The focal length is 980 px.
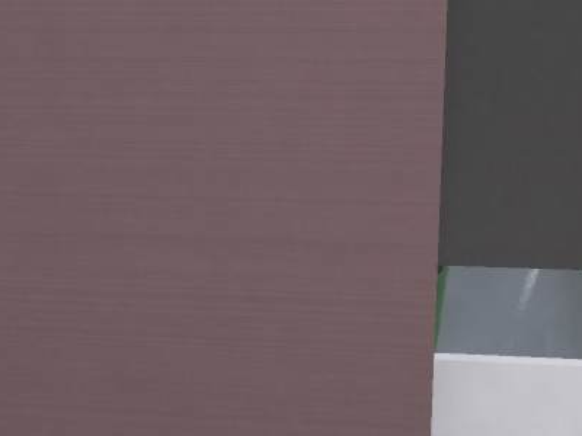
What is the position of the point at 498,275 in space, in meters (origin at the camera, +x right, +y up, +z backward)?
(0.146, -0.041, -0.694)

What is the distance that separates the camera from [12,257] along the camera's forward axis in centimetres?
41.8

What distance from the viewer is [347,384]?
1.356 ft

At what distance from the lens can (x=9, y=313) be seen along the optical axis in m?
0.424

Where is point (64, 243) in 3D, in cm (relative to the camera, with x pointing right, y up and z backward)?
(-9.6, -1.1, -41.4)

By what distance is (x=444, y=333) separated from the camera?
70.8 centimetres

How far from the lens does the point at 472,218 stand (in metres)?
0.410

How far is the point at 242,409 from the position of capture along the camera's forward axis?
0.422m

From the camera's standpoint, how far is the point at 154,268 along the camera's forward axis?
41.2 cm

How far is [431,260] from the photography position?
0.397 m

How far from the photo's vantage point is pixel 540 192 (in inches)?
15.92

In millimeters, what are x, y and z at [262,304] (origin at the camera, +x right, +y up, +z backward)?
(-12, -36, -410)
